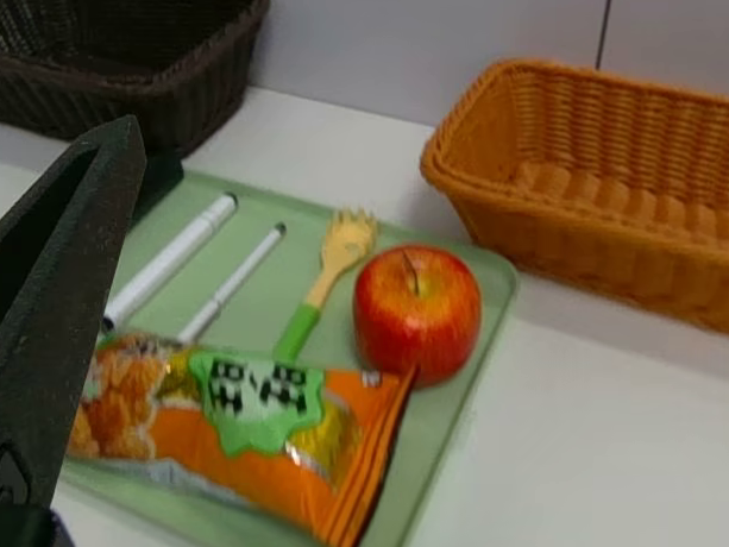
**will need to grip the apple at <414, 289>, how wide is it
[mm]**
My estimate is 72 millimeters.

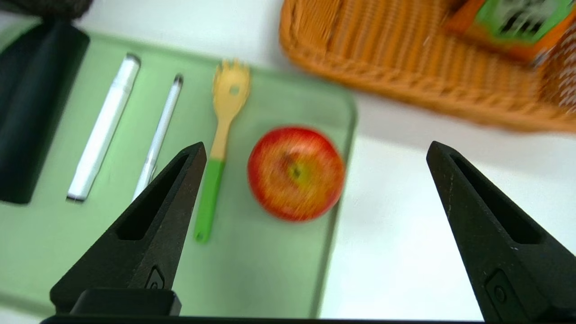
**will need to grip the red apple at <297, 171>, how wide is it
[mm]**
My estimate is 73 millimeters.

